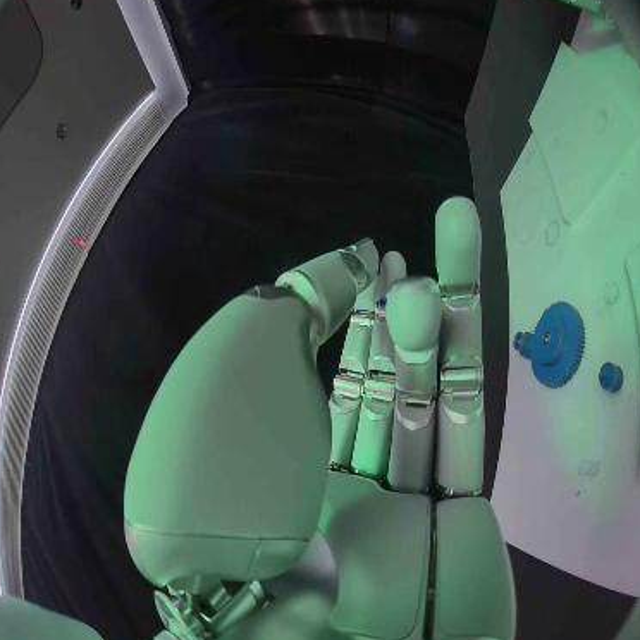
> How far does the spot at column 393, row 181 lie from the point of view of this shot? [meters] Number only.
0.726
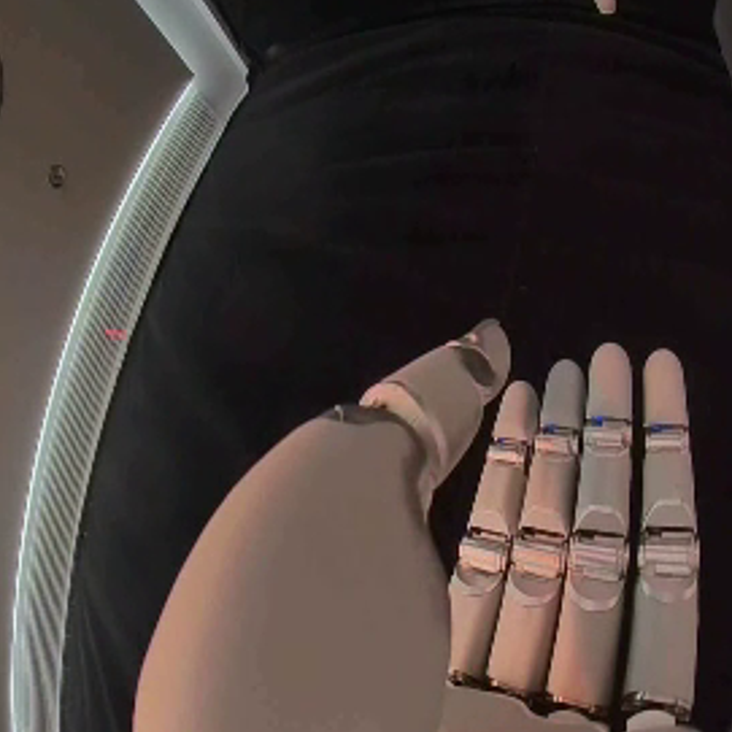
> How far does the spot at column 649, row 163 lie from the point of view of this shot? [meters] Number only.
0.534
